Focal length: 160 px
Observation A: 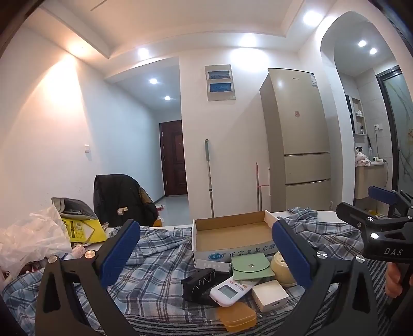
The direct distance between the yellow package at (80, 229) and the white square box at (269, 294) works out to 590 mm.
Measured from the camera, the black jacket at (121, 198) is 1333 mm away.
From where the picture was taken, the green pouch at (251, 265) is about 249 mm away.
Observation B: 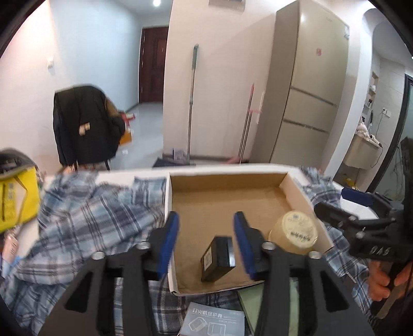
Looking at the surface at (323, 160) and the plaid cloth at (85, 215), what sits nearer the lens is the plaid cloth at (85, 215).
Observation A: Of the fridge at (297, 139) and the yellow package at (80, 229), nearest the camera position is the yellow package.
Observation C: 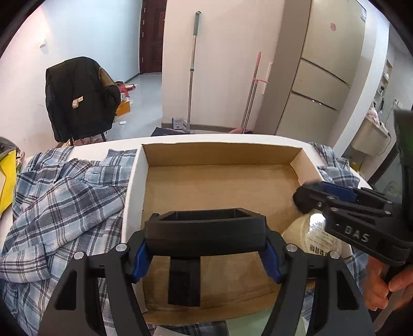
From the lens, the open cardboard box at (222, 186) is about 202 mm away.
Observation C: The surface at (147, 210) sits 167 mm from the camera.
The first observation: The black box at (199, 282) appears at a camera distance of 200 mm.
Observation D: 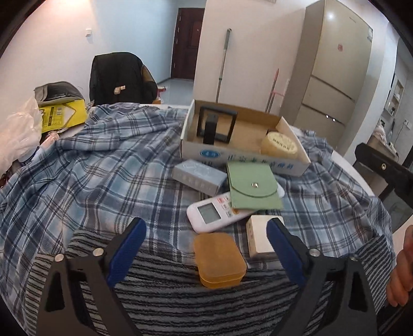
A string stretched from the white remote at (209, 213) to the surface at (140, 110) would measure 313 mm.
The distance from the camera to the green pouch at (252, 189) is 203 mm.
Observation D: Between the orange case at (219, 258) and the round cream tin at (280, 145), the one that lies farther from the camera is the round cream tin.
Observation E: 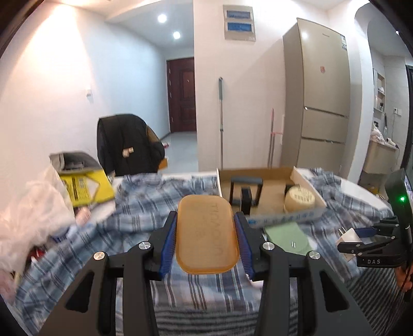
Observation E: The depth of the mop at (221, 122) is 1570 mm.
